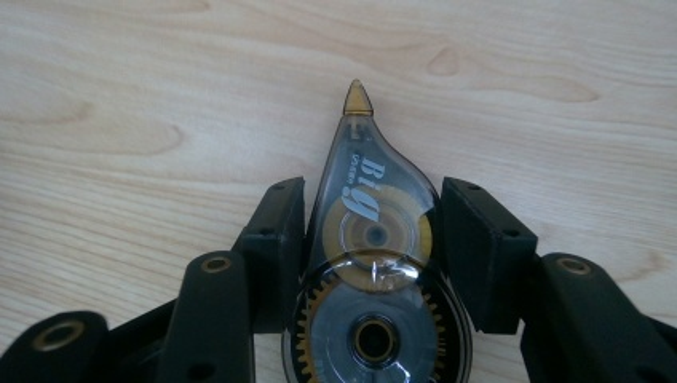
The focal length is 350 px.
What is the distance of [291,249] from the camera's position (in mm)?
81

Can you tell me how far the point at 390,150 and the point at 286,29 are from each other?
0.280 ft

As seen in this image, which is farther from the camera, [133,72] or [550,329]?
[133,72]

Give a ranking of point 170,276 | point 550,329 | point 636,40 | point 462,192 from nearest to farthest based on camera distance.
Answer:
point 550,329 → point 462,192 → point 170,276 → point 636,40

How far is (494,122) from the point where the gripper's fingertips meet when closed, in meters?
0.062

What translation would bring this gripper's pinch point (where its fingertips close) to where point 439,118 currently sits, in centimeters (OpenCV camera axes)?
(2.9, -3.6, 1.7)

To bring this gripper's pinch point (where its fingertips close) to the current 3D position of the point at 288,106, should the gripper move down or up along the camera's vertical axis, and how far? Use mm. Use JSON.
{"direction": "up", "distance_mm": 41}

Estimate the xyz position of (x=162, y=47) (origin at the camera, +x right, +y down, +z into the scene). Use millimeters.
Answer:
(-74, -61, 145)

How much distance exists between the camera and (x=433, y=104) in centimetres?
13.1

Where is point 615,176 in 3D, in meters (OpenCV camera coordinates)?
(0.097, -0.006, 0.120)

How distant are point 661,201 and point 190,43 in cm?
18.5

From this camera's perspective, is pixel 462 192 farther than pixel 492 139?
No

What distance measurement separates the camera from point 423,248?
8.4 cm

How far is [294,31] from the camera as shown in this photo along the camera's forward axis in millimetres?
145

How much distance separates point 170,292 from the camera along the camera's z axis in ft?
0.367

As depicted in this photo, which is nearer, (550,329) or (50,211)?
(550,329)

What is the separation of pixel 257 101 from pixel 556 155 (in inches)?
4.40

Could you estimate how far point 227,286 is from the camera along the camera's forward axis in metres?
0.062

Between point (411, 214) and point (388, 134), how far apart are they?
0.163 feet

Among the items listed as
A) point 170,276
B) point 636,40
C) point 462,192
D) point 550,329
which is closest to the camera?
point 550,329

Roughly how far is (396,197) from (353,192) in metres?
0.011

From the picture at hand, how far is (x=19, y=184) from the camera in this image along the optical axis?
0.126 m

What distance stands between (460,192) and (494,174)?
1.61 inches

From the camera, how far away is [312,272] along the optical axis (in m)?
0.082

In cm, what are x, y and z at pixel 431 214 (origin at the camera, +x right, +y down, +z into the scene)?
(2.4, 0.6, 8.8)

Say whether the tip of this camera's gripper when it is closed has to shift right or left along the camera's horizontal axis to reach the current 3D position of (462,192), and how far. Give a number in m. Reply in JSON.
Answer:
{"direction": "right", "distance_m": 0.023}

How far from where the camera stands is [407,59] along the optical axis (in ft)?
0.454
